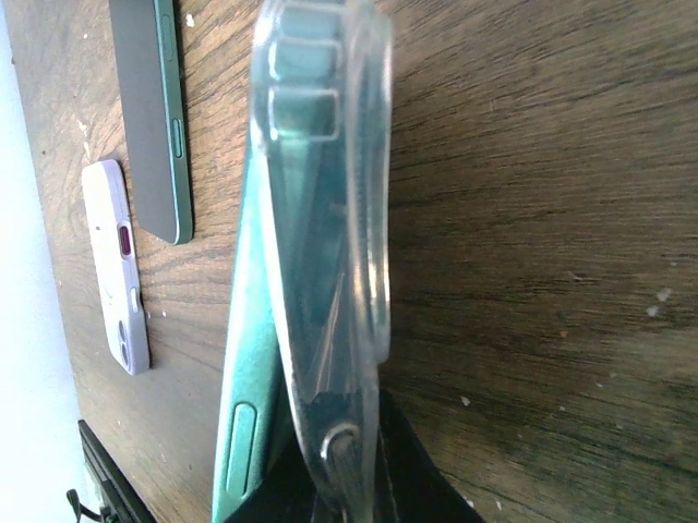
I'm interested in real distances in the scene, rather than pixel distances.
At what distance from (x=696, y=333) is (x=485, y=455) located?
0.053m

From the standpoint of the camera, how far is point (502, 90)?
0.272 feet

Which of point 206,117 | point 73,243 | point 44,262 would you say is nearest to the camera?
point 206,117

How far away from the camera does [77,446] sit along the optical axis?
2.281 ft

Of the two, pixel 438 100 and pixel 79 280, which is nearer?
pixel 438 100

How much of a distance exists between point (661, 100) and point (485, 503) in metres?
0.092

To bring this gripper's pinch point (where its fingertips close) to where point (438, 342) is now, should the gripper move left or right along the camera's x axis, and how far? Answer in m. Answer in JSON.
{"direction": "right", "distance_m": 0.021}

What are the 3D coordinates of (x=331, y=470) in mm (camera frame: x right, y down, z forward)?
(-2, 30, 62)

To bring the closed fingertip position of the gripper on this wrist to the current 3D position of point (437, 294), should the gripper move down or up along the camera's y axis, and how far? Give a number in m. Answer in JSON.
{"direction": "up", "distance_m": 0.026}

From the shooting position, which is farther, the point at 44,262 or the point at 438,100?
the point at 44,262

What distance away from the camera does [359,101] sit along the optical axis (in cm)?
5.7

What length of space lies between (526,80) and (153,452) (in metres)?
0.377

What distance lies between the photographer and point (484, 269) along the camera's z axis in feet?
0.302

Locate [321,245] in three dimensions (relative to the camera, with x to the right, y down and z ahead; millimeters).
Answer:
(-3, -2, 57)

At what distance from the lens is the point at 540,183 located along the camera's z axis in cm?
8.0

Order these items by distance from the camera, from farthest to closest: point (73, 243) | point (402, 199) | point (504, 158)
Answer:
point (73, 243)
point (402, 199)
point (504, 158)

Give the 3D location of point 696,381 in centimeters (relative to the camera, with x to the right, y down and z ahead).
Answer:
(5.6, 1.9, 6.7)

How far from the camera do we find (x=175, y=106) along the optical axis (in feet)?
0.615

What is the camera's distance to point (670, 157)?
65mm

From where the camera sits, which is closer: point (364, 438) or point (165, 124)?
point (364, 438)

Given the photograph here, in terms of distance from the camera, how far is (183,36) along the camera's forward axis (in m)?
0.184

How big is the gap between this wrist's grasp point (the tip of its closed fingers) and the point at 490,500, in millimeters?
40

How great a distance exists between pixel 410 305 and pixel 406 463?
0.051m

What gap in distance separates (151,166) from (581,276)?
0.203m

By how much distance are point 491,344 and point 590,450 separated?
0.087 feet

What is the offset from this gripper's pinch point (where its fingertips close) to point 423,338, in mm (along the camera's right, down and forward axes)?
(18, -15, 13)

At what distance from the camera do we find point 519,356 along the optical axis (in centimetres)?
8.9
